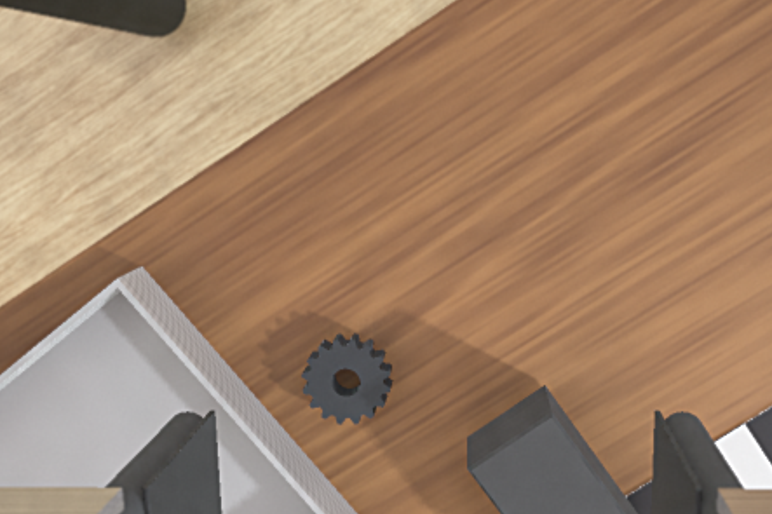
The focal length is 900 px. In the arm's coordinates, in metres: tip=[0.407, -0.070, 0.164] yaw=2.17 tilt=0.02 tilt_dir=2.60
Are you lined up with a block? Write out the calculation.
Block: pixel (558, 497)
Going straight down, the gripper lands at: (457, 254)
Offset right in the image ≈ 0.041 m
Offset up in the image ≈ -0.094 m
Image right, in the arm's axes = (cos(yaw), sin(yaw)) = (cos(2.17), sin(2.17)) = (-0.564, 0.826)
Image up, in the arm's axes = (-sin(yaw), cos(yaw)) = (-0.826, -0.564)
Move = offset right × image right + offset up × image up = 0.041 × (-0.564, 0.826) + (-0.094) × (-0.826, -0.564) = (0.055, 0.087) m
New position = tip + move = (0.407, -0.070) + (0.055, 0.087) = (0.462, 0.017) m
Distance to move = √(0.055² + 0.087²) = 0.103 m
Lined up (within 0.02 m)? 0.103 ≥ 0.02, so no
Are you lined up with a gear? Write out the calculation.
Gear: pixel (342, 396)
Going straight down, the gripper lands at: (457, 254)
Offset right in the image ≈ -0.050 m
Offset up in the image ≈ -0.059 m
Image right, in the arm's axes = (cos(yaw), sin(yaw)) = (cos(2.17), sin(2.17)) = (-0.564, 0.826)
Image up, in the arm's axes = (-sin(yaw), cos(yaw)) = (-0.826, -0.564)
Move = offset right × image right + offset up × image up = -0.050 × (-0.564, 0.826) + (-0.059) × (-0.826, -0.564) = (0.077, -0.008) m
New position = tip + move = (0.407, -0.070) + (0.077, -0.008) = (0.484, -0.078) m
Distance to move = √(0.077² + (-0.008)²) = 0.077 m
Lined up (within 0.02 m)? 0.077 ≥ 0.02, so no
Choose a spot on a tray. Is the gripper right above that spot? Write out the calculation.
Tray: pixel (110, 419)
Going straight down, the gripper lands at: (457, 254)
Offset right in the image ≈ -0.155 m
Offset up in the image ≈ -0.072 m
Image right, in the arm's axes = (cos(yaw), sin(yaw)) = (cos(2.17), sin(2.17)) = (-0.564, 0.826)
Image up, in the arm's axes = (-sin(yaw), cos(yaw)) = (-0.826, -0.564)
Move = offset right × image right + offset up × image up = -0.155 × (-0.564, 0.826) + (-0.072) × (-0.826, -0.564) = (0.147, -0.087) m
New position = tip + move = (0.407, -0.070) + (0.147, -0.087) = (0.554, -0.157) m
Distance to move = √(0.147² + (-0.087)²) = 0.171 m
Lined up (within 0.02 m)? 0.171 ≥ 0.02, so no
